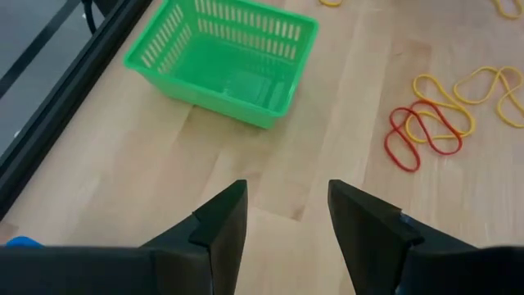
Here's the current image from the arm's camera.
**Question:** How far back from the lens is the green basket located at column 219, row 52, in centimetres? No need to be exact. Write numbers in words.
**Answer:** Thirty centimetres

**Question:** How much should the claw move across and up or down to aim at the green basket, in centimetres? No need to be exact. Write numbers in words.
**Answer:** Left six centimetres, up six centimetres

